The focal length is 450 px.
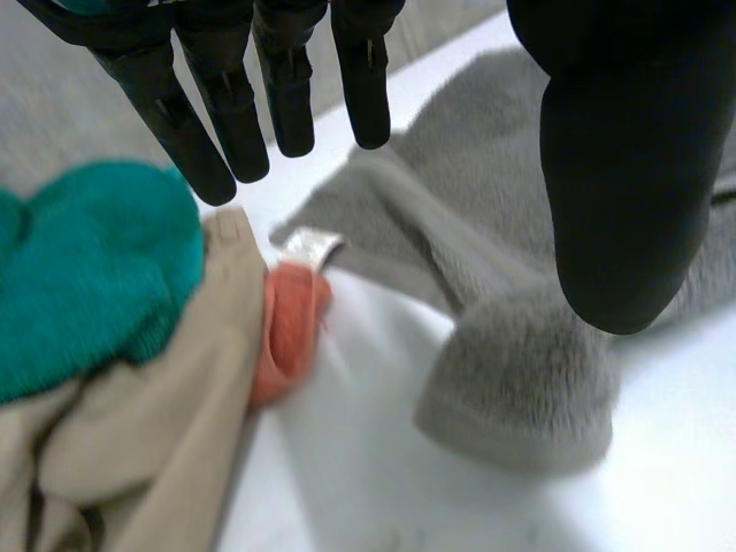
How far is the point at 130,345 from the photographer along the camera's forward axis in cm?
25.8

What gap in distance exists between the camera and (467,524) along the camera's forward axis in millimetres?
184

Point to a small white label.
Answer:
(309, 243)

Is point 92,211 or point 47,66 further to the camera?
point 47,66

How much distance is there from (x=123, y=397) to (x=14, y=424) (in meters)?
0.045

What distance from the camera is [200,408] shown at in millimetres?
230

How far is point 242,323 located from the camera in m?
0.269

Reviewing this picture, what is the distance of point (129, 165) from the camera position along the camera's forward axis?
0.315 meters

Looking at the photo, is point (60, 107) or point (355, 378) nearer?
point (355, 378)

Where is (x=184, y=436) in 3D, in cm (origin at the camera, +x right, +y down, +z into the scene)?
(-9.1, 7.7, 22.0)

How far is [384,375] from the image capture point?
0.248 meters

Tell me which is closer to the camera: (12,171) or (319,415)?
(319,415)

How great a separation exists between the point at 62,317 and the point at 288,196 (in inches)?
10.14

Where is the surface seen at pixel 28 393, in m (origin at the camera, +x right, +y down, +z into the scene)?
(-0.171, 0.057, 0.224)

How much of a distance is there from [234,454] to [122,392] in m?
0.068

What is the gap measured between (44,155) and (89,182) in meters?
0.352

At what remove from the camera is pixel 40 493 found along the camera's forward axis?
0.643 feet

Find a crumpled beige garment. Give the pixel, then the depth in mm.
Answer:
[151,426], 222 mm

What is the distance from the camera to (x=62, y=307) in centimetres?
24.6

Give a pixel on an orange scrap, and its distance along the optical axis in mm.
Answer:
(286, 329), 274 mm
